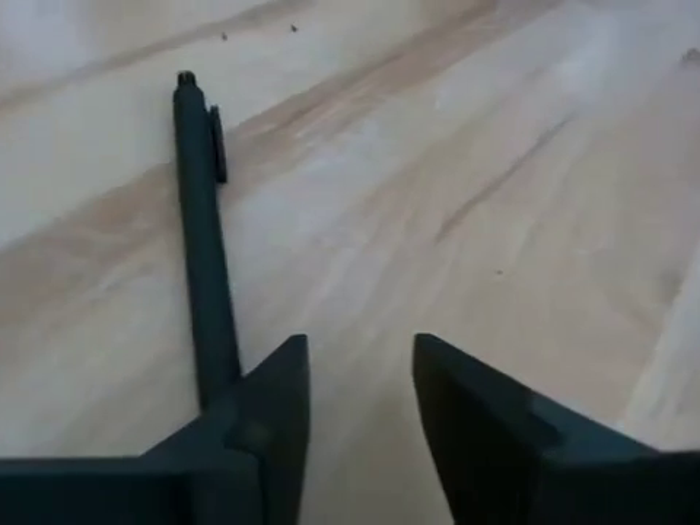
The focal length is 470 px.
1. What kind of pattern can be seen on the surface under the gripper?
It has a pale wood-grain look with darker brownish streaks running diagonally.
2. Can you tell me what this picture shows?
A dark pen lies on a light wood-look surface, with the two dark jaws of a gripper reaching in from the bottom of the view.
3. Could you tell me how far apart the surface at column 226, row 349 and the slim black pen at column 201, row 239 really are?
2.6 centimeters
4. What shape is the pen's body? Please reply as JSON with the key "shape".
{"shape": "long thin cylinder"}
